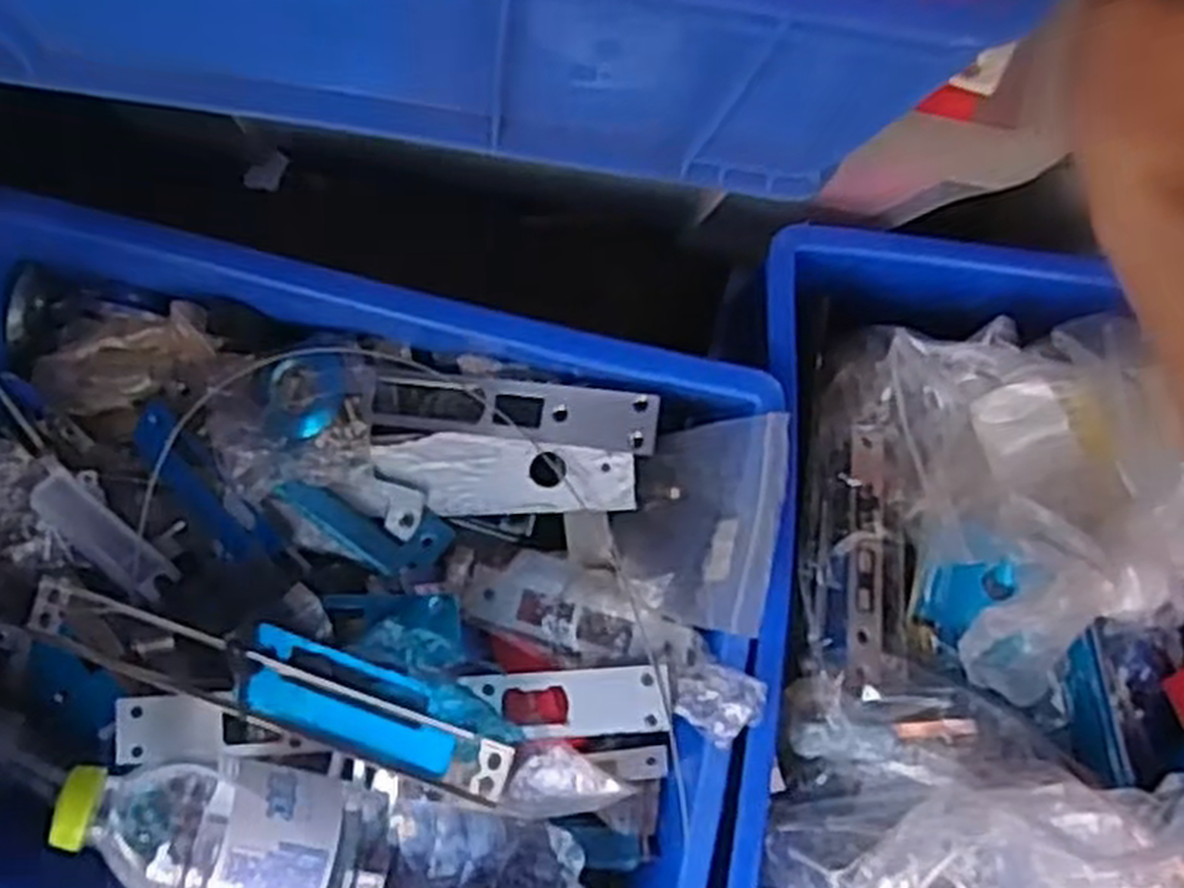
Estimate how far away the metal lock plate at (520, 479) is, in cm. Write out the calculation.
Opposite edges: (376, 470), (635, 470)
Real span ~ 12.8 cm
Span in pixels = 635 - 376 = 259 px
Focal length ~ 1070 px
Distance from the camera = focal length * real span / span in pixels = 1070 * 12.8 / 259 = 52.9 cm
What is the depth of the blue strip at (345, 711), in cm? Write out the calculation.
Opposite edges: (250, 673), (454, 752)
Real span ~ 10.3 cm
Span in pixels = sqrt((454 - 250)**2 + (752 - 673)**2) = 219 px
Distance from the camera = focal length * real span / span in pixels = 1070 * 10.3 / 219 = 50.3 cm
